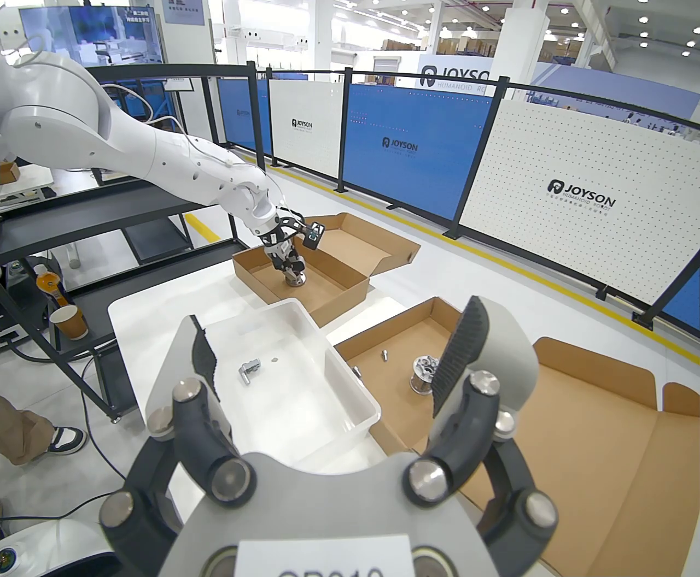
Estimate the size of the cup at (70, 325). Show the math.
True size ~ 10.6 cm
Edge pixels: (59, 308), (79, 338)
Apparent size = sqrt((79 - 59)**2 + (338 - 308)**2) = 36 px
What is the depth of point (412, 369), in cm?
52.0
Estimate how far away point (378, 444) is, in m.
0.41
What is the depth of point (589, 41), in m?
1.98
